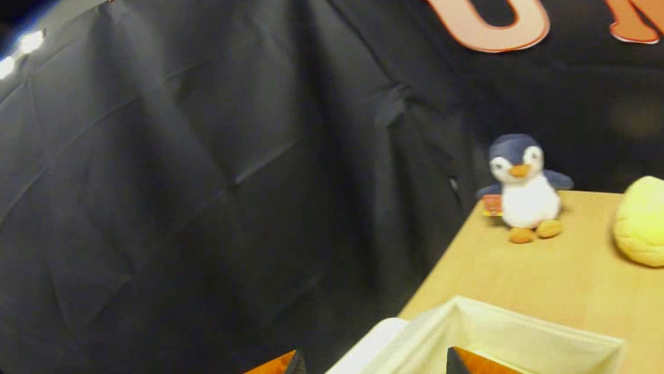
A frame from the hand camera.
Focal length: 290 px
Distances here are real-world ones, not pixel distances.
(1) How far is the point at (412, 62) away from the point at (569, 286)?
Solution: 76.4 cm
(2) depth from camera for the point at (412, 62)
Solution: 77.6 cm
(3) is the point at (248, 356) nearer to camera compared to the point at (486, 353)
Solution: nope
